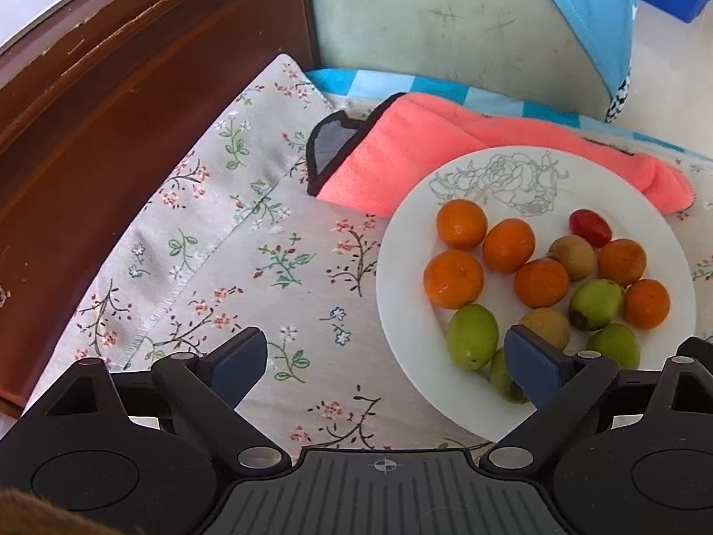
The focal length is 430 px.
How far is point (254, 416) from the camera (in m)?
0.215
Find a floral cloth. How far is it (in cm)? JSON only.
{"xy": [231, 245], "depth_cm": 29.2}
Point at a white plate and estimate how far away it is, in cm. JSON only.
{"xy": [531, 183], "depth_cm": 28.6}
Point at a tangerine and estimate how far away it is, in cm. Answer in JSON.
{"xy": [454, 277], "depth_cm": 22.6}
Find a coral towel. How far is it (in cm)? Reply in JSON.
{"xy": [365, 165], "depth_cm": 28.7}
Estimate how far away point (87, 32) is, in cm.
17.5
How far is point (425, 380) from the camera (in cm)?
21.2
